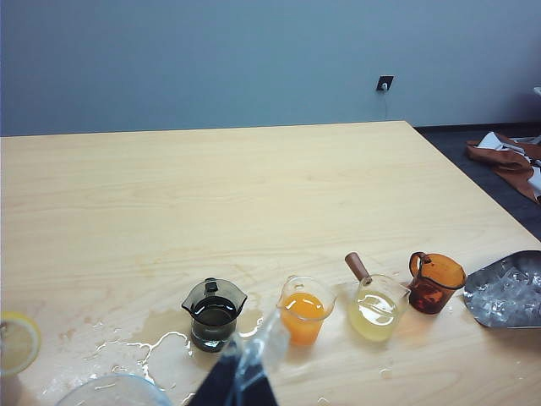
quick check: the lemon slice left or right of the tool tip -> left
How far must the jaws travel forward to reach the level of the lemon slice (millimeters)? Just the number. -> 150
